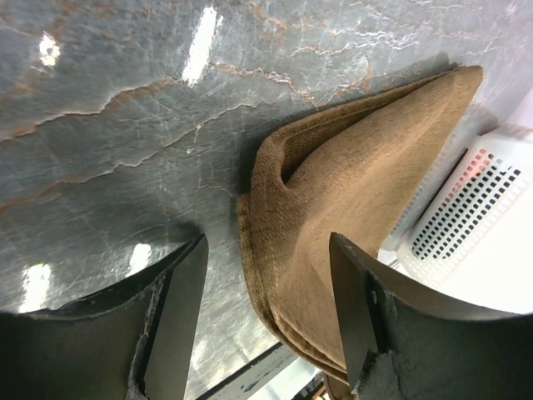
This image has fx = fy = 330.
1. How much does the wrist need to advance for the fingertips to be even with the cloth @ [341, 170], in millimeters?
~37 mm
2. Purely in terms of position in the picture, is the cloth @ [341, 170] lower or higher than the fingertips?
higher
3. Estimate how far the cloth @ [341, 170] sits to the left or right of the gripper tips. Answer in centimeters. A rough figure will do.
4 cm to the right
